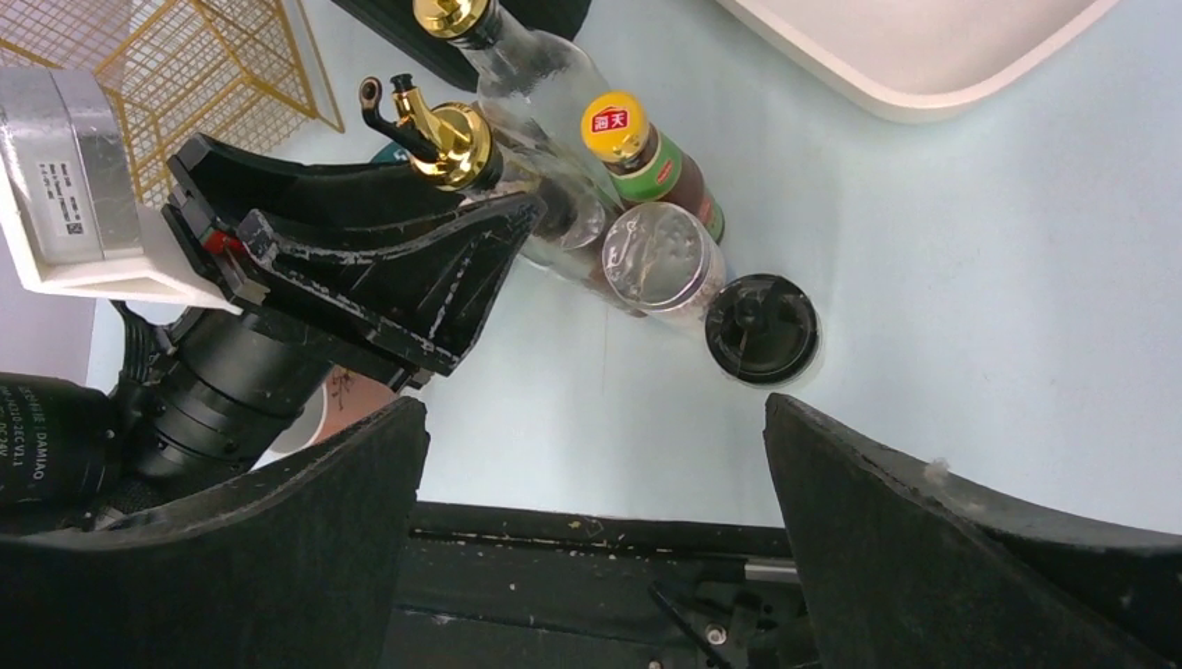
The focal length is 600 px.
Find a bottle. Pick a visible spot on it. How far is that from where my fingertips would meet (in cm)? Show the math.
Where the fingertips would meet: pixel (594, 405), depth ≈ 14.9 cm
Bottle: pixel (654, 170), depth ≈ 32.1 cm
Ahead = object depth − fingertip depth = 32.1 − 14.9 = 17.2 cm
Right of the fingertips ≈ 3.2 cm
Down from the fingertips ≈ -10.6 cm
Distance = √(ahead² + right² + down²) = √(17.2² + 3.2² + (-10.6)²) = 20.5 cm
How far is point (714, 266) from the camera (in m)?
0.338
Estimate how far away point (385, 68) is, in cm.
60.5
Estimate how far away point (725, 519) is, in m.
0.433
